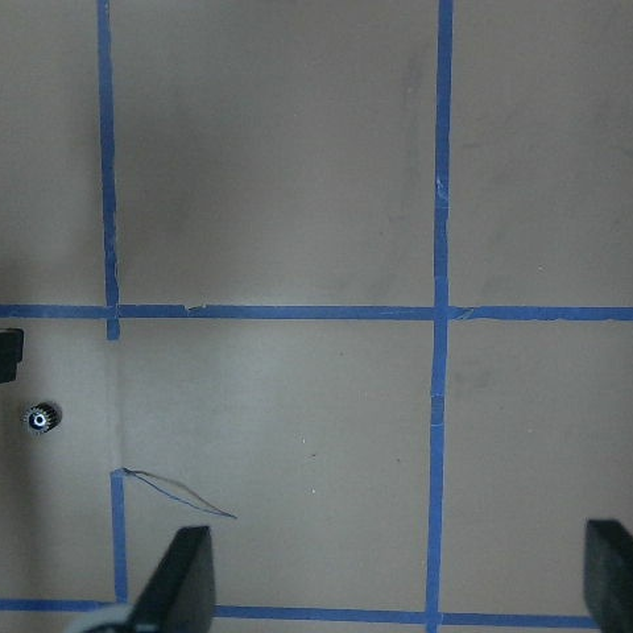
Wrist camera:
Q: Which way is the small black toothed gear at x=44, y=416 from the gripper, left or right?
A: left
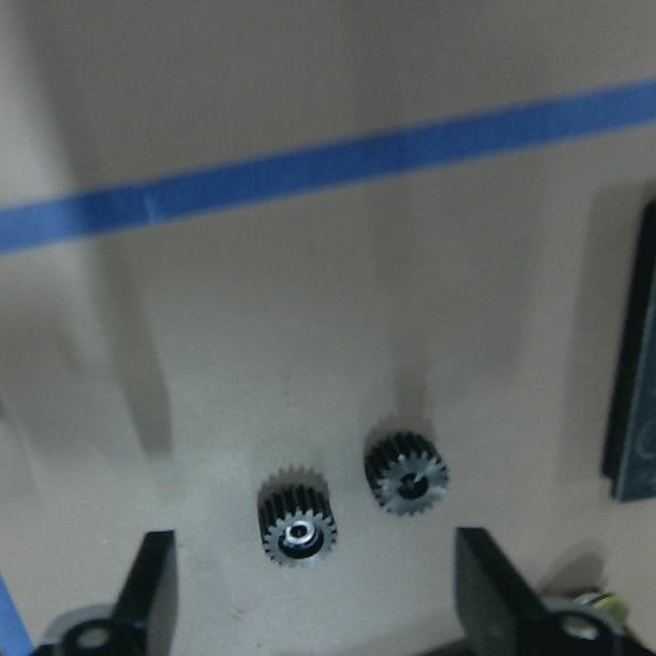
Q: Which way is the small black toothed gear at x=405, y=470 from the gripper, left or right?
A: right
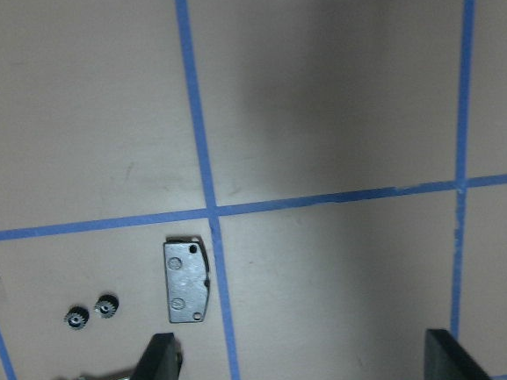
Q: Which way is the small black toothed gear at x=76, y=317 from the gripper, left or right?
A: left
